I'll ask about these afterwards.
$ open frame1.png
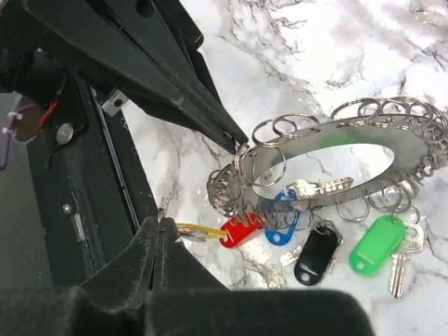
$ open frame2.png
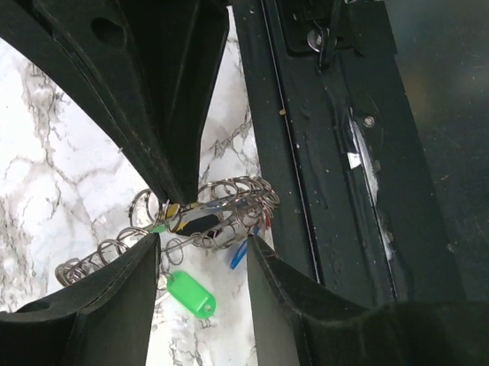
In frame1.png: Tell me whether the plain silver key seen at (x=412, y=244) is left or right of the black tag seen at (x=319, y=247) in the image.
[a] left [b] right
b
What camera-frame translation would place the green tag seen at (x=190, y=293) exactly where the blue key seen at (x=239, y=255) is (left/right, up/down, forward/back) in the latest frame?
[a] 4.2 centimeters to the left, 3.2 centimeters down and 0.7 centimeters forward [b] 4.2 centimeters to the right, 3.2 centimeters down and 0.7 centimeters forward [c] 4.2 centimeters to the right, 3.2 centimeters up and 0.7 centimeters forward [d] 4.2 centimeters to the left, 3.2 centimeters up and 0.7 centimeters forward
c
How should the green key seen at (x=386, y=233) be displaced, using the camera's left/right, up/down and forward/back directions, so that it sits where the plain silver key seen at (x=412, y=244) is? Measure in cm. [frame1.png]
2.0 centimeters to the right, 0.8 centimeters down and 0.2 centimeters forward
